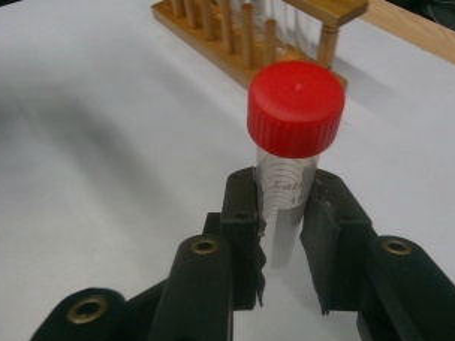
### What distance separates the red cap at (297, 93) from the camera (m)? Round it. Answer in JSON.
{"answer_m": 0.06}

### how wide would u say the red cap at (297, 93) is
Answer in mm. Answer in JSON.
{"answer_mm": 17}

